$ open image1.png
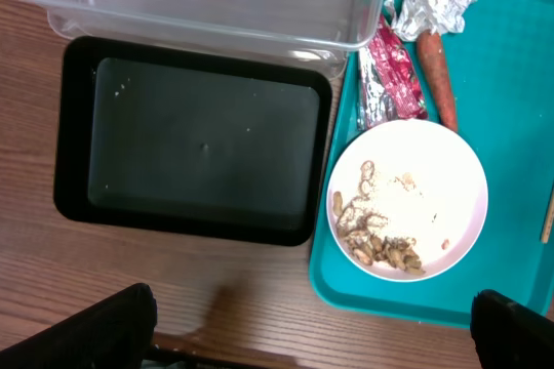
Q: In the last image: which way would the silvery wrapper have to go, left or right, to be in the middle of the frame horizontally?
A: left
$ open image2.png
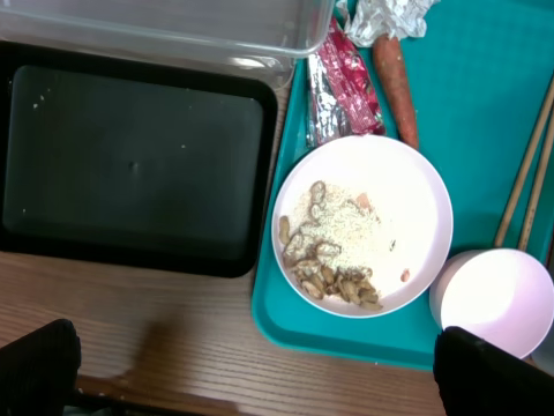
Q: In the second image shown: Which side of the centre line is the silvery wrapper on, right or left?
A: right
